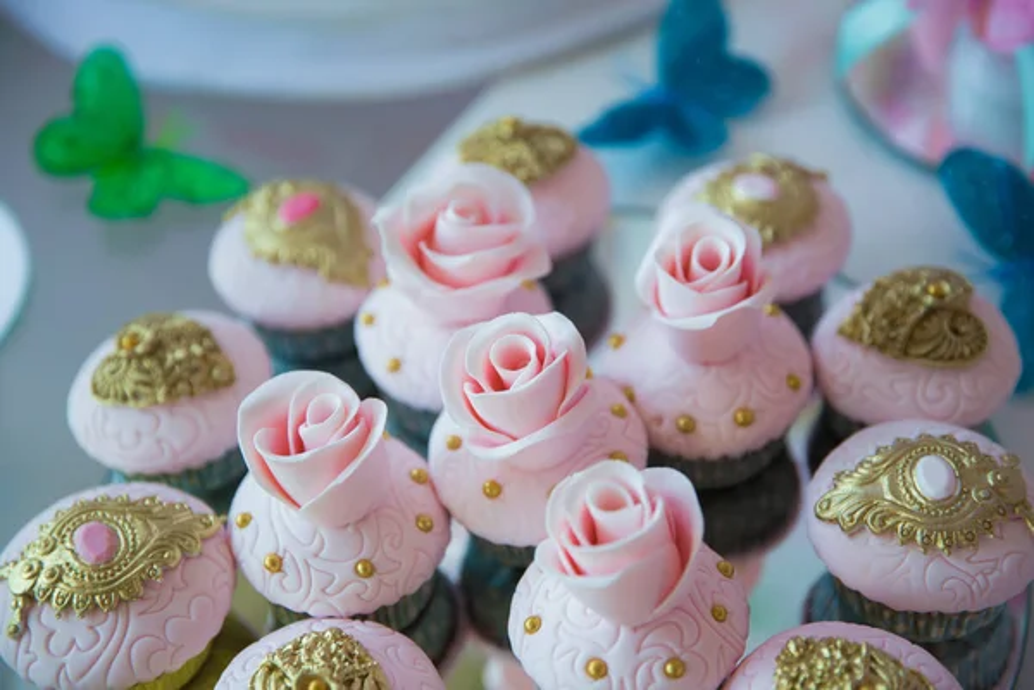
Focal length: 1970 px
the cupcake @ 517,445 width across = 6.1 centimetres
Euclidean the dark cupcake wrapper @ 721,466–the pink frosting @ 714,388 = 3.0 centimetres
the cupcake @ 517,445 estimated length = 9.5 centimetres
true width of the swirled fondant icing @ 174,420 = 6.4 centimetres
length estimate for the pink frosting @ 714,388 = 6.7 centimetres
